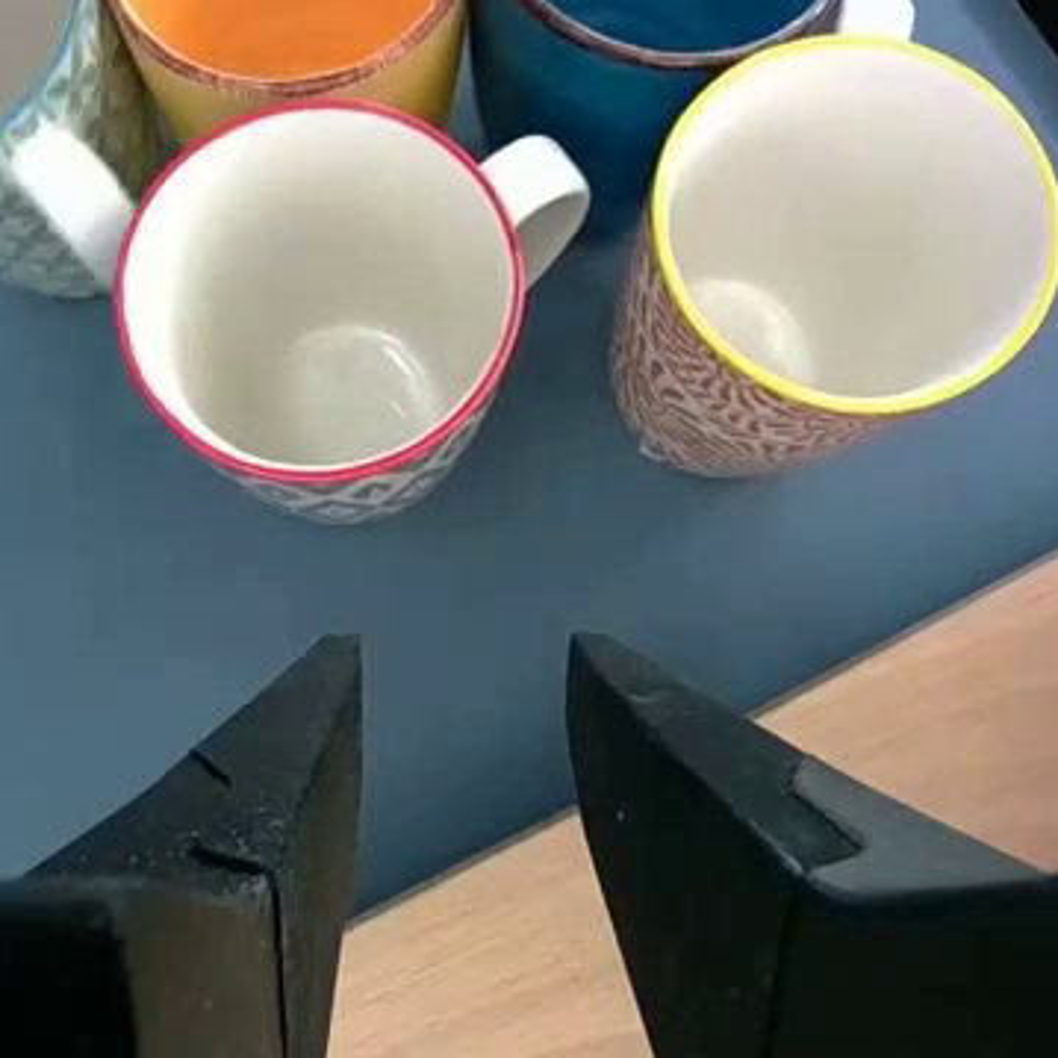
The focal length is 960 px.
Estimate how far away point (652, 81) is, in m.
0.216
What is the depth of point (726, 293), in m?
0.296
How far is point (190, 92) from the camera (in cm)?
22.4
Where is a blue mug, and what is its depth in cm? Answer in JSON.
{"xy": [593, 66], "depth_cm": 21.7}
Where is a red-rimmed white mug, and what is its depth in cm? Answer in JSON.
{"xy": [337, 251], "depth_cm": 25.4}
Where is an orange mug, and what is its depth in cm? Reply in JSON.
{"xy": [234, 54], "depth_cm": 23.0}
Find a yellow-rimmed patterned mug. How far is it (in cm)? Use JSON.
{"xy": [844, 278], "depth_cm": 26.1}
